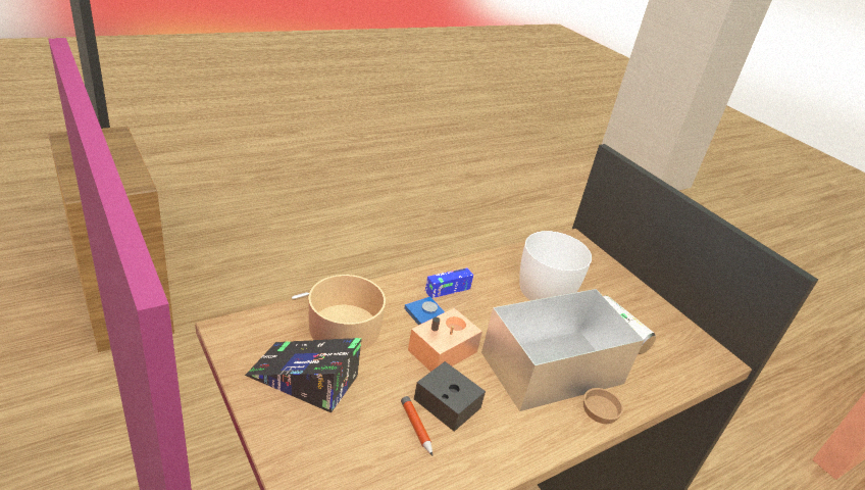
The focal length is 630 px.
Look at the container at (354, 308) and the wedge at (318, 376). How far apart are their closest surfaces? 2.7 centimeters
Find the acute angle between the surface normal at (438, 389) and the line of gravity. 1°
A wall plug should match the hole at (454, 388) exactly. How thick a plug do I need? 1.9 centimeters
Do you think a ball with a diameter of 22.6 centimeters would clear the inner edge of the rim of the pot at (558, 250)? no
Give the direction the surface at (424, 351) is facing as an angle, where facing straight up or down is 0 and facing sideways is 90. 90°
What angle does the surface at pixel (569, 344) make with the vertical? 90°
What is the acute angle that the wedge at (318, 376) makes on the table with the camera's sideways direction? 22°
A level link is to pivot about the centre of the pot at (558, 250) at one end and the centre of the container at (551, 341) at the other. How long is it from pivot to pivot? 23.9 centimeters
